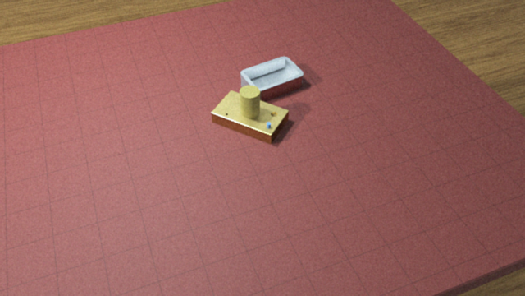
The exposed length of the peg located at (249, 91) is 3.8 cm.
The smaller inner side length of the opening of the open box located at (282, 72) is 4.8 cm.
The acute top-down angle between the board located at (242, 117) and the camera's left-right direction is 28°.
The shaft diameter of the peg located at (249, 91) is 2.9 cm.
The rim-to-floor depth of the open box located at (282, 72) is 1.9 cm.
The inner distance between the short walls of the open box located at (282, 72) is 7.7 cm.
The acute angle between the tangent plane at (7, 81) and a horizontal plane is 0°.
